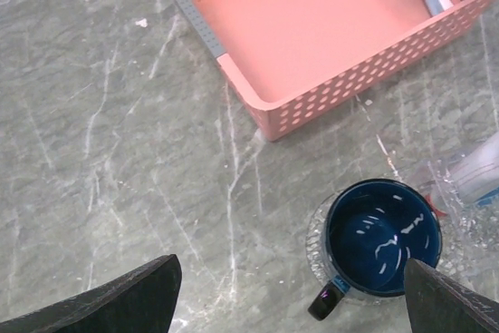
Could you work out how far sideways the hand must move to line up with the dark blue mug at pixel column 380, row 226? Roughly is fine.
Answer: My estimate is 7 cm to the right.
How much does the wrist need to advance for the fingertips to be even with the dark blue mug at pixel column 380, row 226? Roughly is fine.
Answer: The dark blue mug at pixel column 380, row 226: 15 cm.
